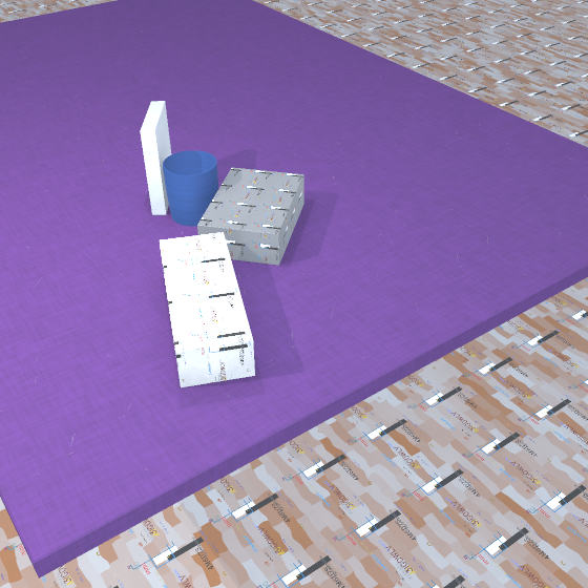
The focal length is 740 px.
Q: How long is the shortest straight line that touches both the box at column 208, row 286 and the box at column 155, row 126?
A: Roughly 16.9 cm.
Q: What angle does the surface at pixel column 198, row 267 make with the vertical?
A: Roughly 90°.
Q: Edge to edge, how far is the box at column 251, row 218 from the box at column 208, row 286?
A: Roughly 1.7 cm.
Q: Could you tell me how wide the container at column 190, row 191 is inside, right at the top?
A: Roughly 8.2 cm.
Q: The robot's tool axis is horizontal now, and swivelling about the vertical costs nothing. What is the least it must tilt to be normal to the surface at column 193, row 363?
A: Roughly 0°.
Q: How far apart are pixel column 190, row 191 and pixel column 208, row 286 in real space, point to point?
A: Roughly 24.6 cm.
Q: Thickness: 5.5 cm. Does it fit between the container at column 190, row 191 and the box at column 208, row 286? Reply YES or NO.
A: YES.
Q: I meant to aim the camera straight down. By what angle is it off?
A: Roughly 52°.
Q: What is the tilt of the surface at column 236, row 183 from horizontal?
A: Roughly 0°.
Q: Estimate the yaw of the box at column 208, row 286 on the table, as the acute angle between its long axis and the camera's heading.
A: Roughly 12°.
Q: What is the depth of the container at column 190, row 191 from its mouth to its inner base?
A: Roughly 9.2 cm.
